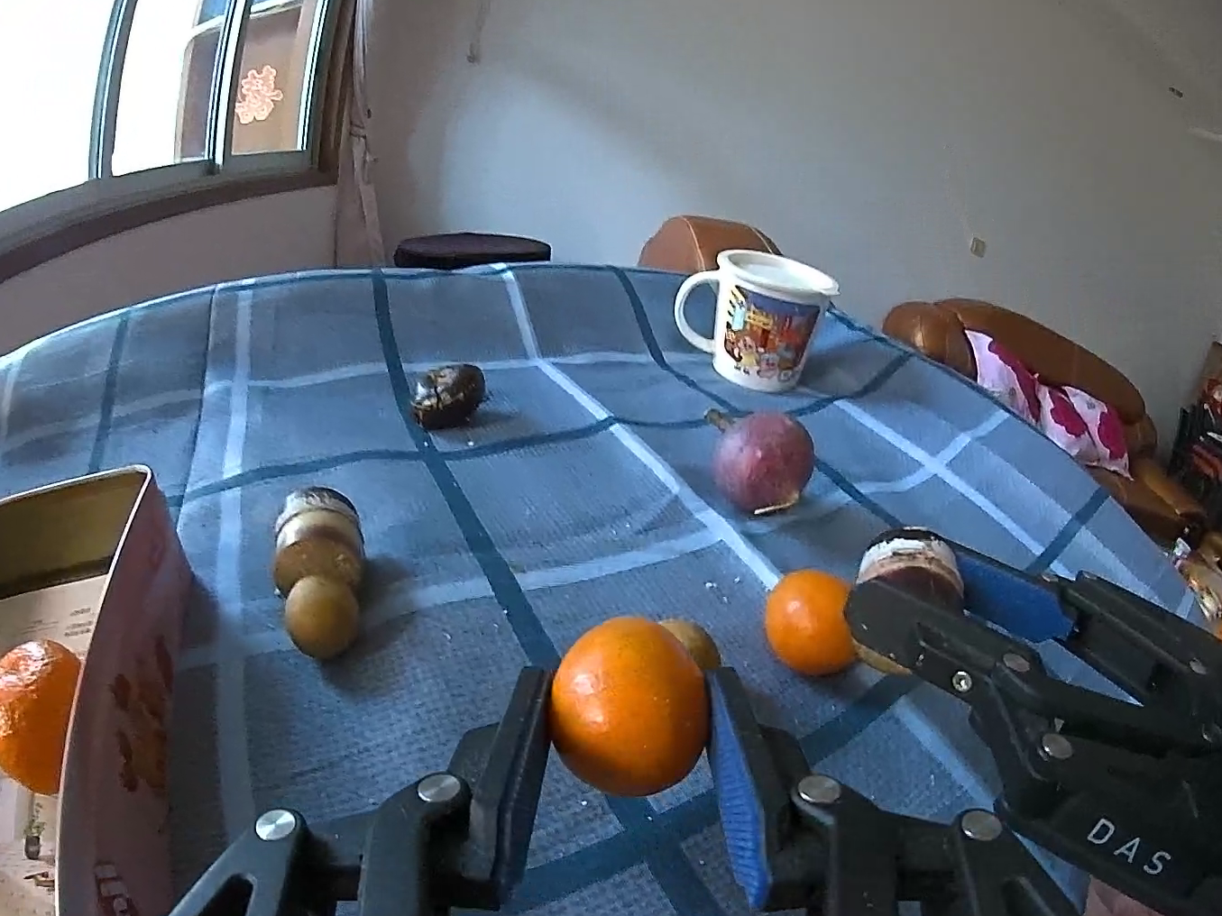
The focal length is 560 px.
Which side edge of the image does the cartoon mug fail to be nearer to than the round green-brown fruit at x=322, y=618, right or left?
left

Excluding the object nearer the left edge of the view, which one remains, the round green-brown fruit at x=322, y=618 or the cartoon mug?
the cartoon mug

Would a depth camera at this viewpoint give the cartoon mug a greater depth reading than the purple passion fruit at x=764, y=460?
yes

Would light from a torch held at the purple passion fruit at x=764, y=460 have to travel right or left across the picture to reach the dark wrinkled fruit at x=448, y=395?
left

If a sensor reports each object's distance from the lens in meters, which reading would be higher, the cartoon mug or the purple passion fruit at x=764, y=460?
the cartoon mug

